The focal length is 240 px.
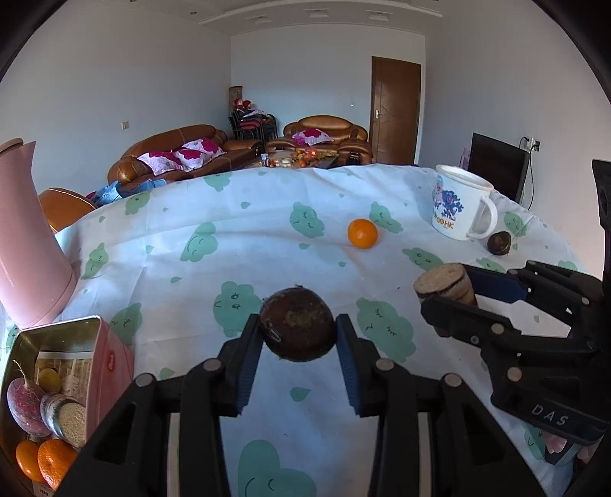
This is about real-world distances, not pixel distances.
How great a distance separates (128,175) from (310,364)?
2.458m

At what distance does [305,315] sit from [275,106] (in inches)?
178.34

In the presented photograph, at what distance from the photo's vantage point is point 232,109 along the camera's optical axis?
3455 mm

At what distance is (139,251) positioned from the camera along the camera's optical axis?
0.263 metres

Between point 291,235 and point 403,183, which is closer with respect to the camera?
point 291,235

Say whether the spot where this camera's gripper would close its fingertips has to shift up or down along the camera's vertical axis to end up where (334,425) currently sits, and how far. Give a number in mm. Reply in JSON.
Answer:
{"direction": "down", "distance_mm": 67}

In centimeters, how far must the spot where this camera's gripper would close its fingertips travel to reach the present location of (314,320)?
2.7

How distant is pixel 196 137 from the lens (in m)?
2.645

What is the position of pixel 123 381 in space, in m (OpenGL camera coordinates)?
(-0.129, -0.088, -0.118)

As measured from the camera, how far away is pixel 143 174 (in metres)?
1.803

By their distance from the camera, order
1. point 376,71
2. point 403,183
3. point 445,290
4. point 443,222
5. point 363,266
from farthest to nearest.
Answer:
point 376,71
point 403,183
point 443,222
point 363,266
point 445,290

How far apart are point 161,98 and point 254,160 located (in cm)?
165.0

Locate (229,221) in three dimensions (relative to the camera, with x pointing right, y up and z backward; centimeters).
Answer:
(-9.3, 5.3, -30.1)

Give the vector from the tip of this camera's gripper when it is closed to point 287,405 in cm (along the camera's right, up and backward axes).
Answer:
(-0.7, -5.8, 0.0)

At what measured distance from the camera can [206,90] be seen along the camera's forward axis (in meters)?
2.865

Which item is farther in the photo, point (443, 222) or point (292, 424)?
point (443, 222)

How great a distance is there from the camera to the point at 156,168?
70.66 inches

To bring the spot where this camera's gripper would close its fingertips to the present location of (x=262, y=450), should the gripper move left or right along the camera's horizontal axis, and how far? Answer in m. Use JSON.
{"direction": "left", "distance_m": 0.021}

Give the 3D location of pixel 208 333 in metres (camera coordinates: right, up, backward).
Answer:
(-0.074, -0.059, -0.175)

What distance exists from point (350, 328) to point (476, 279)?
3.81 inches

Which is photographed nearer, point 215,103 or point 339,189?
point 339,189

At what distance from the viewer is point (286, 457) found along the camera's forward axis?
10.1 centimetres

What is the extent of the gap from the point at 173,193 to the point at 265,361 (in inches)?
10.84

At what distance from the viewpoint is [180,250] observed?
0.272 metres

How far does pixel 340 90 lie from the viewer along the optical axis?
3.203 meters

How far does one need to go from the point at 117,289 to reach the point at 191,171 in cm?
225.1

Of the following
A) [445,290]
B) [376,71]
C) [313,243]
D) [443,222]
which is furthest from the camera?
[376,71]
